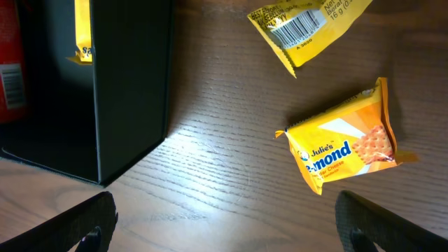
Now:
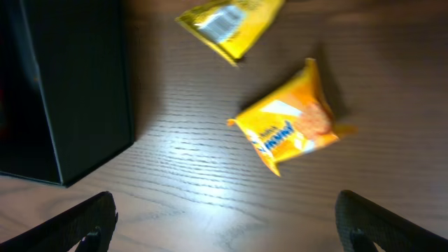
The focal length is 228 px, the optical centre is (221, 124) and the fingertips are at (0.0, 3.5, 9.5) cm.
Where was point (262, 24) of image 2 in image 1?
[338, 33]
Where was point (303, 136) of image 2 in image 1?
[360, 159]
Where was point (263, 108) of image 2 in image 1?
[322, 124]
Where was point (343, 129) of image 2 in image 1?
[403, 157]
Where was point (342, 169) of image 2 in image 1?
[385, 194]
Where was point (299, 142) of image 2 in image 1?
[354, 165]
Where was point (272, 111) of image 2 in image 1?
[330, 129]
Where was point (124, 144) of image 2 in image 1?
[154, 142]
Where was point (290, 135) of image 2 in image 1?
[345, 156]
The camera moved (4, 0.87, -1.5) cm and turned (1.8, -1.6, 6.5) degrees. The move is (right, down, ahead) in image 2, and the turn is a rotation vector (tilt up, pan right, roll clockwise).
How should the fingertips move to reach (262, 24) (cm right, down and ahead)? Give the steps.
Match in image 1: (338, 33)
Lens distortion: small
Without the rotation = (338, 33) rotated by (-1.8, 1.6, -6.5) degrees = (334, 27)
Shift in x = 334 - 262 = 72 px
Pixels from centre = 334 - 221 = 113 px
Depth = (focal length * move right - pixels from centre * move ahead) / shift = (228 * 4 - 113 * (-1.5)) / 72 = (912 - (-169.5)) / 72 = 1081.5 / 72 = 15.0 cm
Right of the camera = (x - centre x) * depth / focal length = (262 - 221) * 15.0 / 228 = 2.7 cm
Down from the camera = (y - centre y) * depth / focal length = (24 - 124) * 15.0 / 228 = -6.6 cm
Offset = (right, down, depth) - fingertips = (2.7, -6.6, 15.0) - (0.0, 3.5, 9.5) = (2.7, -10.1, 5.5) cm
If I closed now, would that point be between the fingertips? no
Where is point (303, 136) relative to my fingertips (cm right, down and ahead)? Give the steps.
Match in image 1: (360, 159)
Lens distortion: small
Without the rotation = (360, 159) rotated by (-1.8, 1.6, -6.5) degrees = (373, 150)
Shift in x = 373 - 303 = 70 px
Pixels from centre = 373 - 221 = 152 px
Depth = (focal length * move right - pixels from centre * move ahead) / shift = (228 * 4 - 152 * (-1.5)) / 70 = (912 - (-228)) / 70 = 1140 / 70 = 16.3 cm
Right of the camera = (x - centre x) * depth / focal length = (303 - 221) * 16.3 / 228 = 5.9 cm
Down from the camera = (y - centre y) * depth / focal length = (136 - 124) * 16.3 / 228 = 0.9 cm
Offset = (right, down, depth) - fingertips = (5.9, 0.9, 16.3) - (0.0, 3.5, 9.5) = (5.9, -2.6, 6.8) cm
If I closed now, would that point be between the fingertips? no
